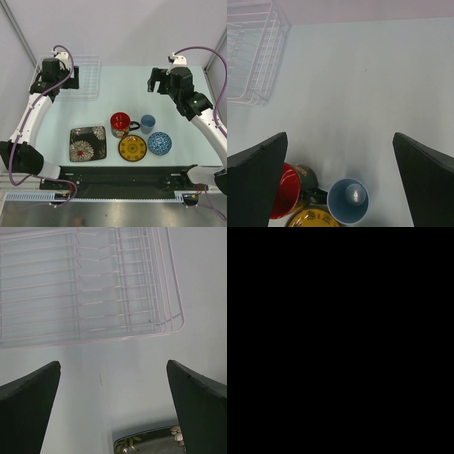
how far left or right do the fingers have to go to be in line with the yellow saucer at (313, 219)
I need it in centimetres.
7.4 to the left

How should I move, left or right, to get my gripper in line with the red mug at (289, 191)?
left

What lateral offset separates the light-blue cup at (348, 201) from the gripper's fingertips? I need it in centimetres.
0.8 to the right

